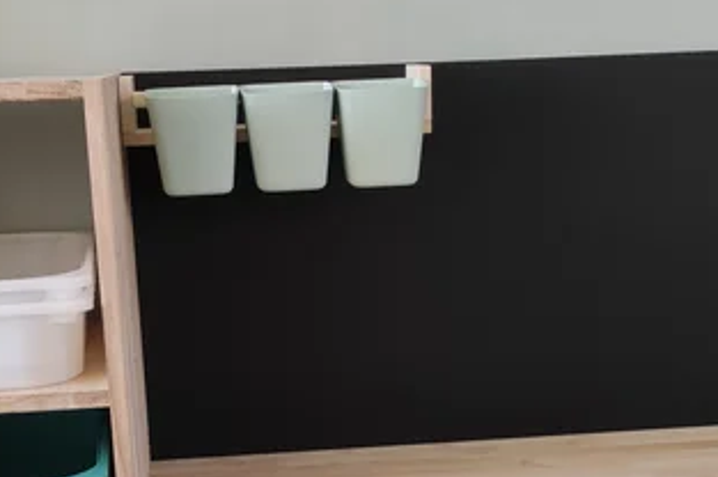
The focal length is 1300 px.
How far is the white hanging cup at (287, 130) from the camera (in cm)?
174.8
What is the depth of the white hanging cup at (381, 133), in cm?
175.9
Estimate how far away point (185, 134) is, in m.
1.74
